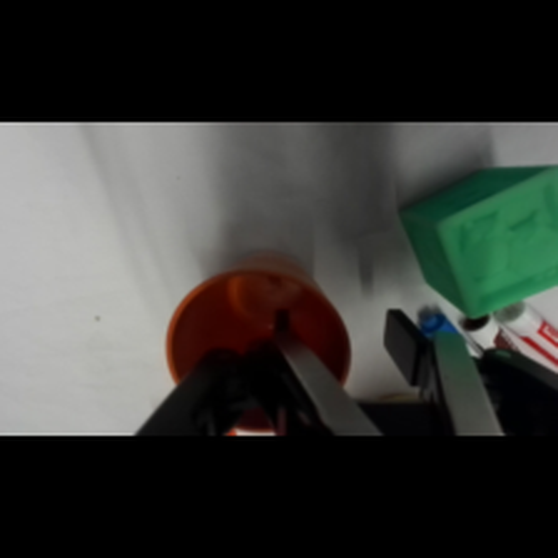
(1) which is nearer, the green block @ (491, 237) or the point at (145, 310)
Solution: green block @ (491, 237)
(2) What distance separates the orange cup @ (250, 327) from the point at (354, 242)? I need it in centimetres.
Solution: 9.0
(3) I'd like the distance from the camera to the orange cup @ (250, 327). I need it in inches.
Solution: 8.1
